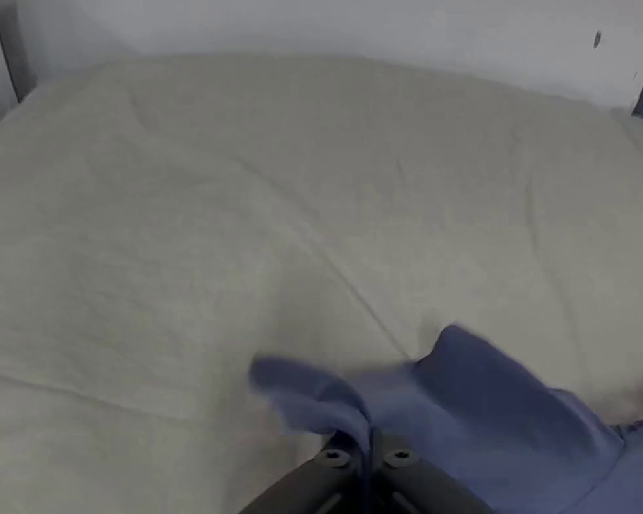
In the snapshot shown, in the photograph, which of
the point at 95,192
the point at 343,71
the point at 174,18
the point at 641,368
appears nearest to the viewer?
the point at 641,368

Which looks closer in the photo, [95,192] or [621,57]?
[95,192]

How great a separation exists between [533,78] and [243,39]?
0.746m

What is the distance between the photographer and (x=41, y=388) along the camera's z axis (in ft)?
0.810

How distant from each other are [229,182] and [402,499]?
0.392 metres

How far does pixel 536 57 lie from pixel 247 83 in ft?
2.351

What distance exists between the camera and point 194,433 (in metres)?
0.237

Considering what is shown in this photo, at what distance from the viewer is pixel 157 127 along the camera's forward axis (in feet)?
1.672

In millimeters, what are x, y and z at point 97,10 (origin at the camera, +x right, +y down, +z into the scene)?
(-615, -652, 748)

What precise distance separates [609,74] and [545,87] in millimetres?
211

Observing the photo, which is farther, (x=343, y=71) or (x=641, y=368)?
(x=343, y=71)

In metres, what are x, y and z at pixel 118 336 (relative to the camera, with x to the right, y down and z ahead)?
(-0.173, 0.065, 0.283)

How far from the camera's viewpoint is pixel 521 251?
0.360 meters

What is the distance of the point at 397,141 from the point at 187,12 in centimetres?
68.3

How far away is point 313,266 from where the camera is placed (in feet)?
1.108

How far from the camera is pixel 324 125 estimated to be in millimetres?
519

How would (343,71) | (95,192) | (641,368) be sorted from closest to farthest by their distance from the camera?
1. (641,368)
2. (95,192)
3. (343,71)

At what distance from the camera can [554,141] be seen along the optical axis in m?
0.555

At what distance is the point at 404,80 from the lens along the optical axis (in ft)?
2.226

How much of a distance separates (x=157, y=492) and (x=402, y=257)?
286 millimetres

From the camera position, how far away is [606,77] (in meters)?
0.750

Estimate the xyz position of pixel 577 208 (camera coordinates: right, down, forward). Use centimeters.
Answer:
(34.1, -6.9, 42.1)

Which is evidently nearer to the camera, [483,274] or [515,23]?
[483,274]
